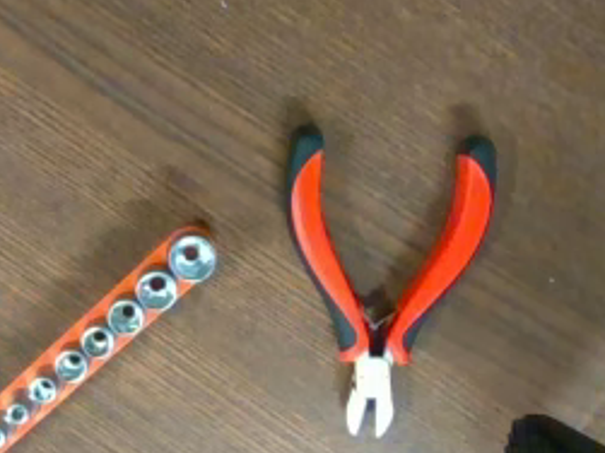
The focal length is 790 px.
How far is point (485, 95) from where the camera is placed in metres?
0.289

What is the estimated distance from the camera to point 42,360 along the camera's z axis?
269 millimetres

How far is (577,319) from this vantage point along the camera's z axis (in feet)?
1.002

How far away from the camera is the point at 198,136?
27.6 cm

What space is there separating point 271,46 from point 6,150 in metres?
0.101

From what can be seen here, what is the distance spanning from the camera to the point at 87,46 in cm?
26.5

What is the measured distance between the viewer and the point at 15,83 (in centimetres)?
26.3

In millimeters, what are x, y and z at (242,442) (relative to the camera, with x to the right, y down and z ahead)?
(-23, 79, 294)

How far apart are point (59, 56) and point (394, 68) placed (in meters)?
0.118

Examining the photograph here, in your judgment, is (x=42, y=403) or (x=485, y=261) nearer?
(x=42, y=403)

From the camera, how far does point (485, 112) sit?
0.951 ft

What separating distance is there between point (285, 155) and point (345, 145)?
0.021 meters

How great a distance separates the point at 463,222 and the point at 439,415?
0.073 m

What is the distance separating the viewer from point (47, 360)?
10.60 inches

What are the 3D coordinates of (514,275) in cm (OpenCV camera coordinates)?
(7.2, 1.7, 30.0)

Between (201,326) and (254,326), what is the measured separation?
19 mm

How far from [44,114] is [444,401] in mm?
177

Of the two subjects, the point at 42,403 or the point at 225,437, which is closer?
the point at 42,403

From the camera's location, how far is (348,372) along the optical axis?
0.296 metres

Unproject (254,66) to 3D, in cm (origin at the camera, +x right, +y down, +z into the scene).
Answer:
(-1.8, -5.6, 27.5)
